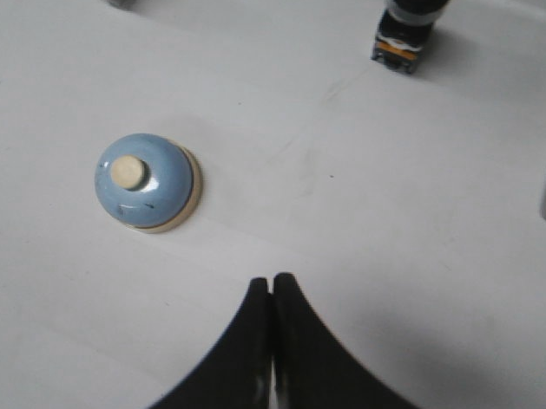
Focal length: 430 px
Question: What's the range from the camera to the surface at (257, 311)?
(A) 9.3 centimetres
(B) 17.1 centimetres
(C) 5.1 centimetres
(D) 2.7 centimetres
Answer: (A)

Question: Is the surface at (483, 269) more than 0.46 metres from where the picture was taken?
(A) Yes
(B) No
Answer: (B)

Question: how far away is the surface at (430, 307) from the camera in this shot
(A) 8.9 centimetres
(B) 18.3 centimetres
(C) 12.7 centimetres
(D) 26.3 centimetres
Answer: (D)

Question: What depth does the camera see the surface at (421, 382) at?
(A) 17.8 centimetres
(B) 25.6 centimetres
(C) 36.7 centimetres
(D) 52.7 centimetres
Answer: (B)

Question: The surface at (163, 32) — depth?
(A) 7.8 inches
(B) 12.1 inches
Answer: (B)

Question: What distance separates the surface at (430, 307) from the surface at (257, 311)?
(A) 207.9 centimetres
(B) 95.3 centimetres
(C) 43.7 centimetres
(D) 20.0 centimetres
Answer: (D)

